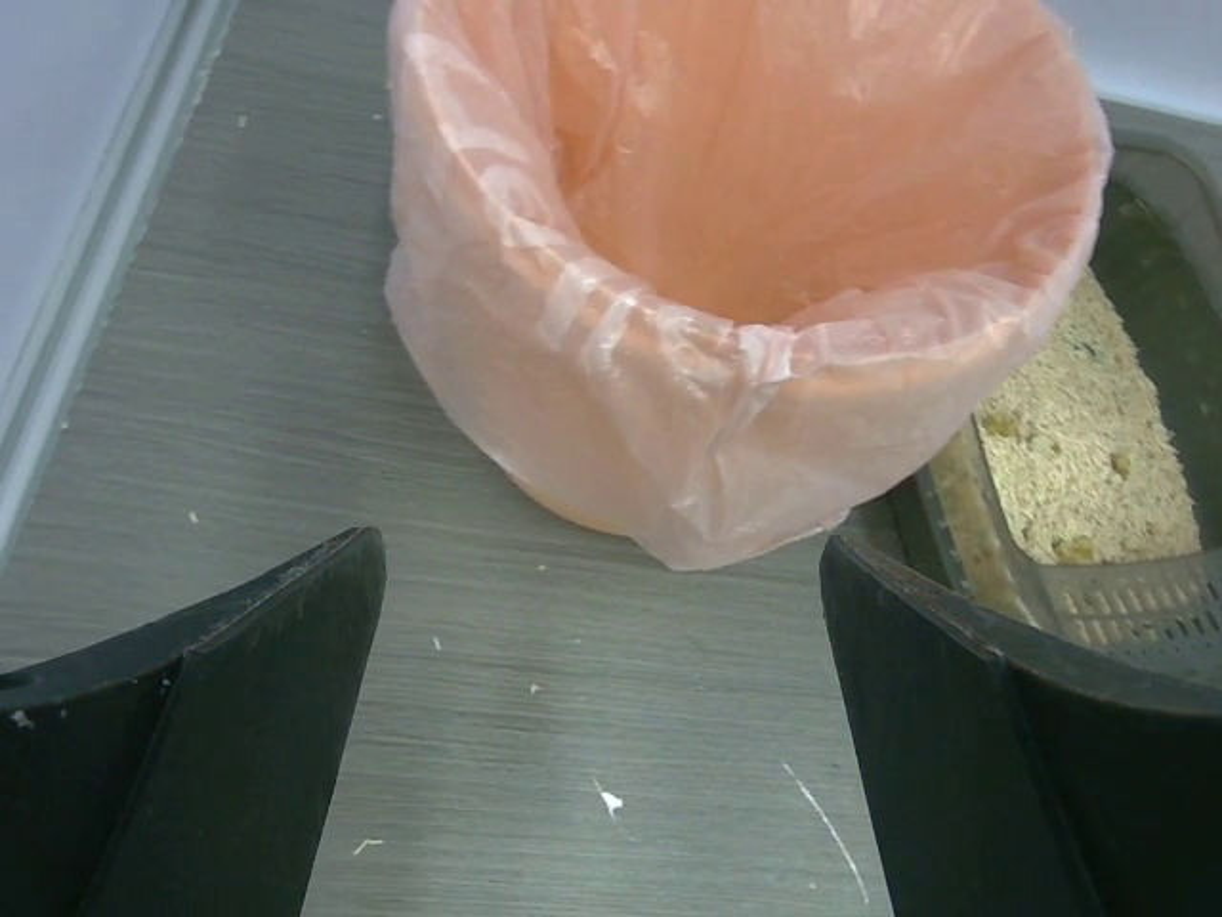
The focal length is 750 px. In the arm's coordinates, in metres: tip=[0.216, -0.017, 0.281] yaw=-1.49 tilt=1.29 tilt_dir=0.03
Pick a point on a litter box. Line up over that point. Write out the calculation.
Litter box: at (1152, 612)
Spot straight below the gripper: (513, 688)
Offset right in the image ≈ 0.327 m
Offset up in the image ≈ 0.037 m
Image right, in the arm's axes = (cos(yaw), sin(yaw)) = (cos(-1.49), sin(-1.49)) = (0.081, -0.997)
Image up, in the arm's axes = (-sin(yaw), cos(yaw)) = (0.997, 0.081)
Move = offset right × image right + offset up × image up = 0.327 × (0.081, -0.997) + 0.037 × (0.997, 0.081) = (0.063, -0.323) m
Goal = tip + move = (0.216, -0.017) + (0.063, -0.323) = (0.279, -0.340) m
Distance to move = √(0.063² + (-0.323)²) = 0.329 m
Lined up before moving (within 0.02 m)? 0.329 ≥ 0.02, so no
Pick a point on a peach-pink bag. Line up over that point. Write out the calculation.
Peach-pink bag: at (728, 253)
Spot straight below the gripper: (513, 688)
Offset right in the image ≈ 0.095 m
Offset up in the image ≈ 0.214 m
Image right, in the arm's axes = (cos(yaw), sin(yaw)) = (cos(-1.49), sin(-1.49)) = (0.081, -0.997)
Image up, in the arm's axes = (-sin(yaw), cos(yaw)) = (0.997, 0.081)
Move = offset right × image right + offset up × image up = 0.095 × (0.081, -0.997) + 0.214 × (0.997, 0.081) = (0.221, -0.077) m
Goal = tip + move = (0.216, -0.017) + (0.221, -0.077) = (0.437, -0.094) m
Distance to move = √(0.221² + (-0.077)²) = 0.234 m
Lined up before moving (within 0.02 m)? 0.234 ≥ 0.02, so no
